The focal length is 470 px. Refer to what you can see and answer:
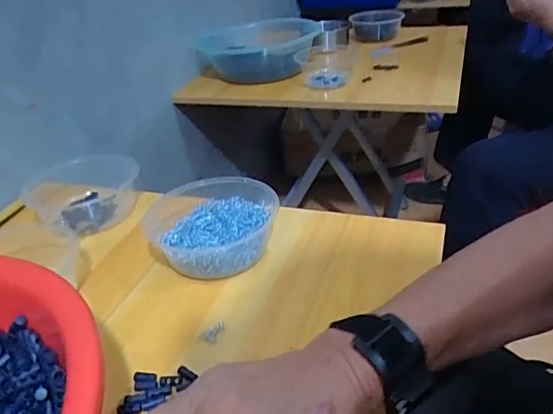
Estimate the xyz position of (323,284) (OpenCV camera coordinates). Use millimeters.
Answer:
(48, 78, 478)

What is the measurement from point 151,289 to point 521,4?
79.9 centimetres

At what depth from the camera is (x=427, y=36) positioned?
1.214 meters

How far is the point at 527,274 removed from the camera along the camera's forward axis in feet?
1.037

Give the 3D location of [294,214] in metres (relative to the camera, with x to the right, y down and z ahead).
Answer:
(0.023, 0.009, 0.589)

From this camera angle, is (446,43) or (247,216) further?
(446,43)

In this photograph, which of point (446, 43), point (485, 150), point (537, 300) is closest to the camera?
point (537, 300)

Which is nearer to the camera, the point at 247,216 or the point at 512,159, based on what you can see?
the point at 247,216

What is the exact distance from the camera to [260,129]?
4.720 feet

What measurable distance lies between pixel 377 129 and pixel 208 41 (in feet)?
2.169

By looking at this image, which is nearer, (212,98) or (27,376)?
(27,376)

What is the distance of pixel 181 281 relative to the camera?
0.501 m

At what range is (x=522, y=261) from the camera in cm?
32.0

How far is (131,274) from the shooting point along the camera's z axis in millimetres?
550

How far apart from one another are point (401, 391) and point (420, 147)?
1.381m

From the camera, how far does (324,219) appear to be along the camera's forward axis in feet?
1.875

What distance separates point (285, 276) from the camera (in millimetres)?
496

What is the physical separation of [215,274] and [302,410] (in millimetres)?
248

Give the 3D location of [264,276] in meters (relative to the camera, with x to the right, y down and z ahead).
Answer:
(-0.012, 0.074, 0.503)

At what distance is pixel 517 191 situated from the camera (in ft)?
2.736

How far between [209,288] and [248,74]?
0.693m

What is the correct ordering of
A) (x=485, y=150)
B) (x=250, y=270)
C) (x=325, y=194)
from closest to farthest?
(x=250, y=270)
(x=485, y=150)
(x=325, y=194)

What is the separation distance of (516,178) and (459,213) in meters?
0.112
